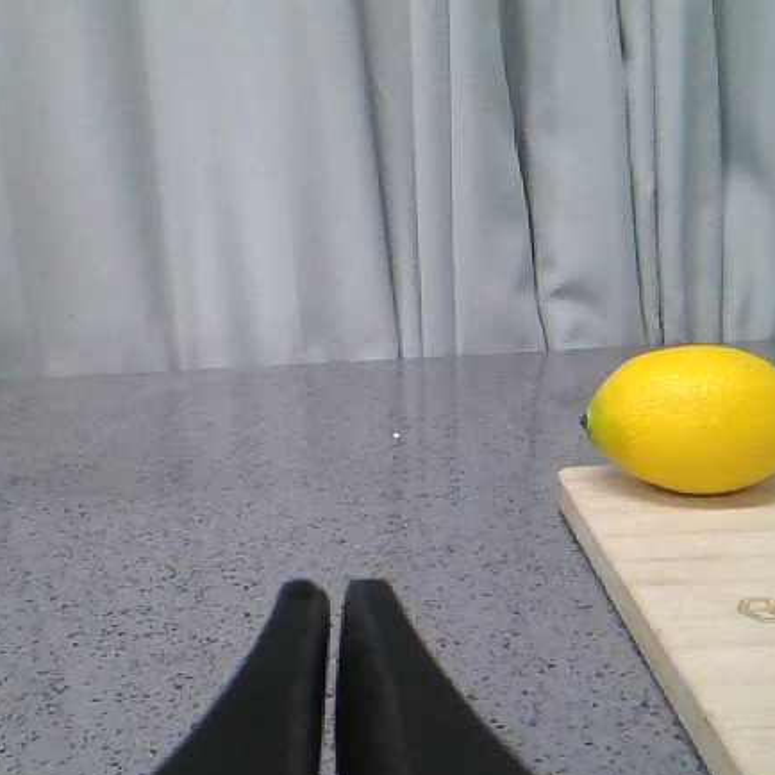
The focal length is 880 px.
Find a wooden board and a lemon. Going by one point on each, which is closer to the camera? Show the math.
Wooden board: pixel (758, 597), depth ≈ 30.7 cm
Lemon: pixel (695, 418), depth ≈ 36.5 cm
Depths: 30.7 < 36.5
Closer to the camera: wooden board
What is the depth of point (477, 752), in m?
0.08
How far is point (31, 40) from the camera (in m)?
0.69
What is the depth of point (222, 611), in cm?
35.7
